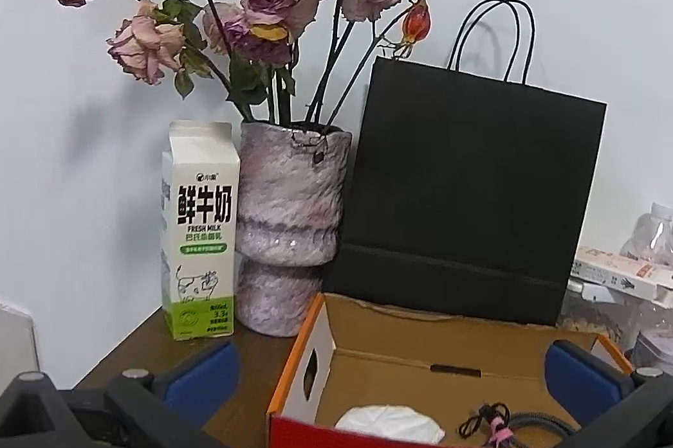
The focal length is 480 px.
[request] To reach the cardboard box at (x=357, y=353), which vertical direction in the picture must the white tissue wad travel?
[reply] up
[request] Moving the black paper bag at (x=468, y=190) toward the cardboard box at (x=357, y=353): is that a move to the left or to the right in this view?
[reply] left
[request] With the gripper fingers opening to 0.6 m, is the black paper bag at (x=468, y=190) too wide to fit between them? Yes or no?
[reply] no
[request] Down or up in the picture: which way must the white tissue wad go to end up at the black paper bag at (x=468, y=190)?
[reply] up
